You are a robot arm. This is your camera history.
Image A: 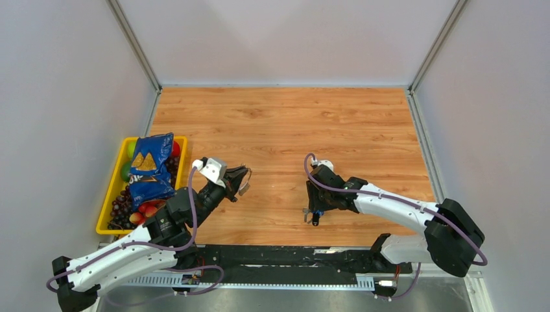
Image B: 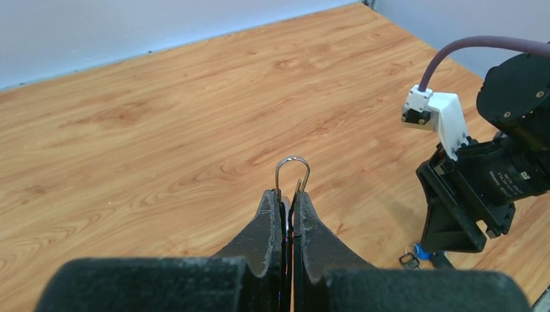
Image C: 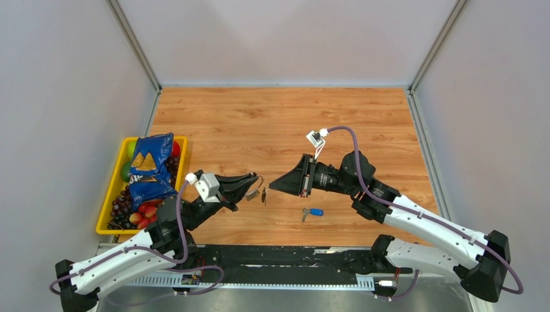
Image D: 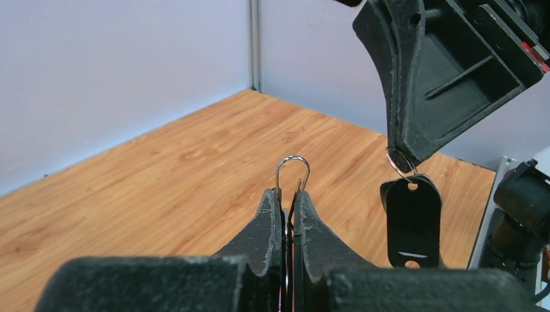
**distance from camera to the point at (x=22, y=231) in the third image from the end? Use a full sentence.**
The point at (x=22, y=231) in the third image from the end is at a depth of 396 mm.

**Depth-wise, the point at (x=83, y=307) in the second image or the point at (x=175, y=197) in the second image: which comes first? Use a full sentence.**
Comparing the point at (x=83, y=307) in the second image with the point at (x=175, y=197) in the second image, the nearer to the camera is the point at (x=83, y=307) in the second image.

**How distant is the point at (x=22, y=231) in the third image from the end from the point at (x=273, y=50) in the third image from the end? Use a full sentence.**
Between the point at (x=273, y=50) in the third image from the end and the point at (x=22, y=231) in the third image from the end, the distance is 525 mm.

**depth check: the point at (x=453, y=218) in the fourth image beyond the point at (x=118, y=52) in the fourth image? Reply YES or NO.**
NO.

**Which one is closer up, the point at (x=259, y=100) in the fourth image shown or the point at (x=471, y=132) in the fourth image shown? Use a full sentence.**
Of the point at (x=259, y=100) in the fourth image shown and the point at (x=471, y=132) in the fourth image shown, nearest the camera position is the point at (x=471, y=132) in the fourth image shown.

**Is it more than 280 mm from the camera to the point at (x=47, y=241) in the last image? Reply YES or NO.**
YES.

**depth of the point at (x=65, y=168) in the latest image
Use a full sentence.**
The point at (x=65, y=168) in the latest image lies at roughly 665 mm from the camera.

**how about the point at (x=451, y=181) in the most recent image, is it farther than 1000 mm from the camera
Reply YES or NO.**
NO.

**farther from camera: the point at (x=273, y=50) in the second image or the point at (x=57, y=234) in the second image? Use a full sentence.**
Between the point at (x=273, y=50) in the second image and the point at (x=57, y=234) in the second image, the greater distance from the camera belongs to the point at (x=273, y=50) in the second image.

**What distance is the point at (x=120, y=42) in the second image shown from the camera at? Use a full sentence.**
The range from the camera to the point at (x=120, y=42) in the second image shown is 630 mm.

